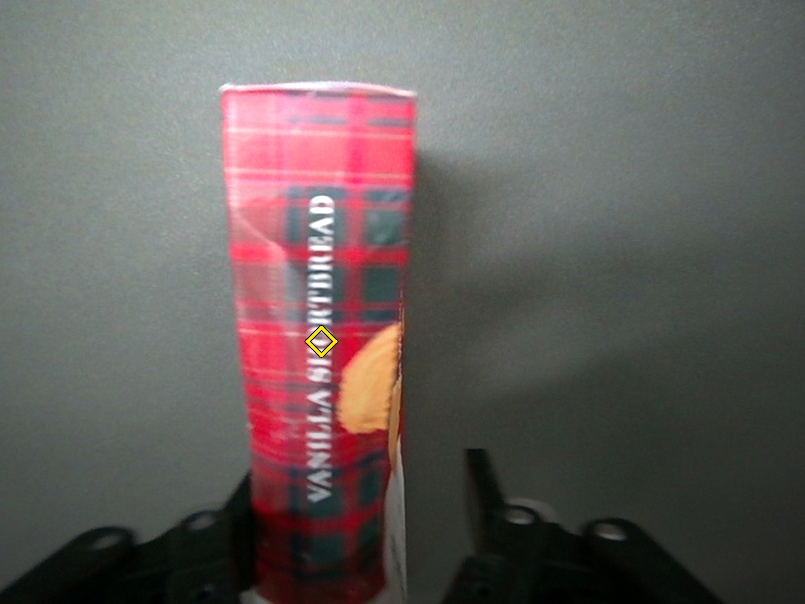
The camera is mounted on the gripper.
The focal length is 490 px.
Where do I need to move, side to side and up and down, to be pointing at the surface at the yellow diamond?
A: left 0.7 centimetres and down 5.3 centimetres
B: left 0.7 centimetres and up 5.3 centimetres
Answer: B
